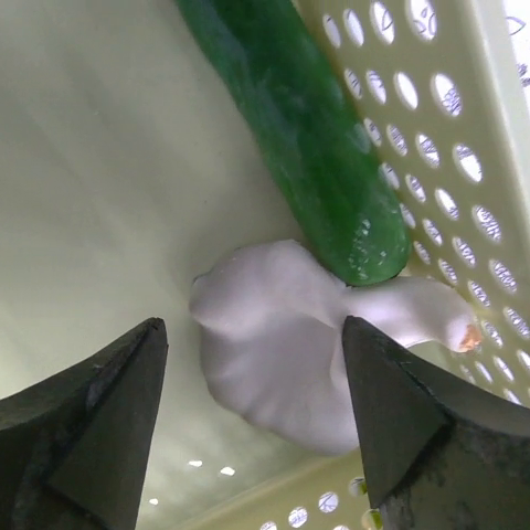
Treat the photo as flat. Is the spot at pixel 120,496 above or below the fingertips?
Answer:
The spot at pixel 120,496 appears below the fingertips in the photo.
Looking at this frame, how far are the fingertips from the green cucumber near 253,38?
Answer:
I'd put it at 0.083 m.
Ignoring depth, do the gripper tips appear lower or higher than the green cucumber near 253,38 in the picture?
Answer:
In the picture, the gripper tips appear lower than the green cucumber near 253,38.
